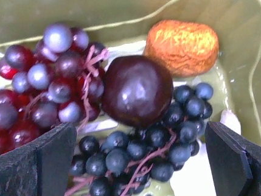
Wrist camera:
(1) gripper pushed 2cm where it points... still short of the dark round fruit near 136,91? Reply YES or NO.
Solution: YES
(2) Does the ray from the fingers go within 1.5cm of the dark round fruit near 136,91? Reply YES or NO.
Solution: NO
